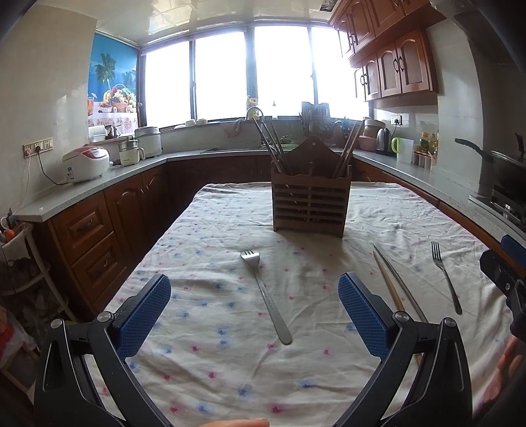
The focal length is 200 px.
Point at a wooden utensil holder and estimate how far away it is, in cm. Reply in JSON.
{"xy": [307, 203], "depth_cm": 36.4}
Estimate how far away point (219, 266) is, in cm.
30.4
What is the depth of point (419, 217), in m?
0.412
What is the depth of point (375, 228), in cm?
38.4
